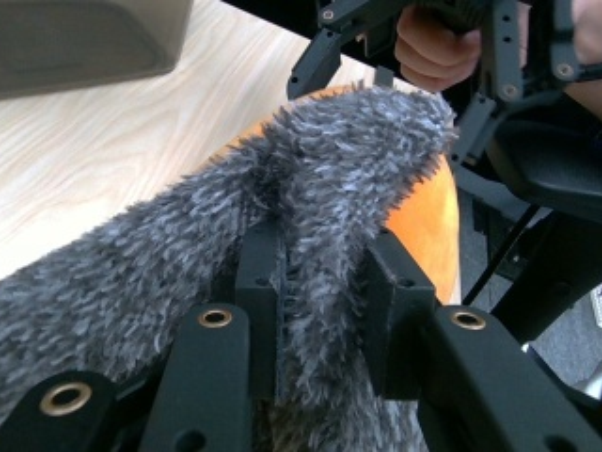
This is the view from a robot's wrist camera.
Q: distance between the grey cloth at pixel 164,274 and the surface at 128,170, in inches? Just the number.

7.0

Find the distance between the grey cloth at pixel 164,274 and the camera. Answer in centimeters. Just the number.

9.8

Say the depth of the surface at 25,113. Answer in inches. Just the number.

10.0

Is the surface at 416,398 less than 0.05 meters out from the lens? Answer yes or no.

no

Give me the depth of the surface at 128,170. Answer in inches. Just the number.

10.0

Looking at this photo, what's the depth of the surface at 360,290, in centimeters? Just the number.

9.2

